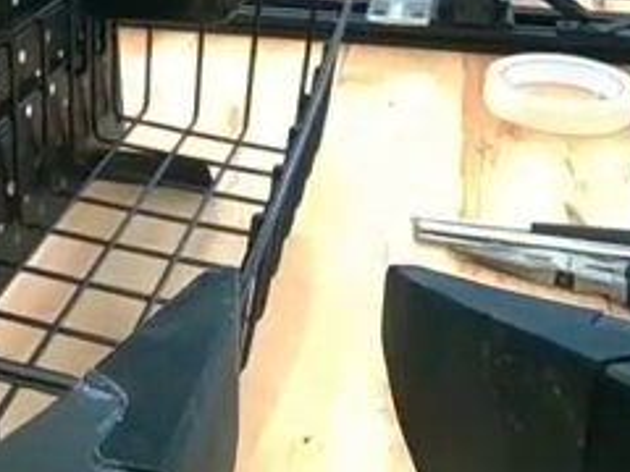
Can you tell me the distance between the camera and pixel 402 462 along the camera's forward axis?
32.4 cm

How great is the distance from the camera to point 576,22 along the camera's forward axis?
2.252 feet

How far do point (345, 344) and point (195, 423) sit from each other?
0.313m

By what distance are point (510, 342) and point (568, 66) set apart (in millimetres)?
586

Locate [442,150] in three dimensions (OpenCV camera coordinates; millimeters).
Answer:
(78, -54, 538)

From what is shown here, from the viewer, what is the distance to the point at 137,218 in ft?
1.458

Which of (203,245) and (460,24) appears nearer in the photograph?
(203,245)

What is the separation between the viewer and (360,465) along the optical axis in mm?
321

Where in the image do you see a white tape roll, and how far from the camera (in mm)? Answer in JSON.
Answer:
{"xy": [573, 95], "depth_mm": 608}

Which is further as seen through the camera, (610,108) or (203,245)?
(610,108)

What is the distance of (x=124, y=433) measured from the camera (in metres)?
0.064

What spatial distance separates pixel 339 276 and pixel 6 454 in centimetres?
36.2

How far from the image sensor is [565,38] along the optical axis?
0.667 metres

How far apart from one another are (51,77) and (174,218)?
3.99 inches

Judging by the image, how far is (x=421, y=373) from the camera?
0.326 feet

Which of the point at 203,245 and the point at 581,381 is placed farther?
the point at 203,245

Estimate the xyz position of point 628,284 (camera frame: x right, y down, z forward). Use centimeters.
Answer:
(14.4, 2.1, 40.7)

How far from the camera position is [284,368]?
1.191 ft
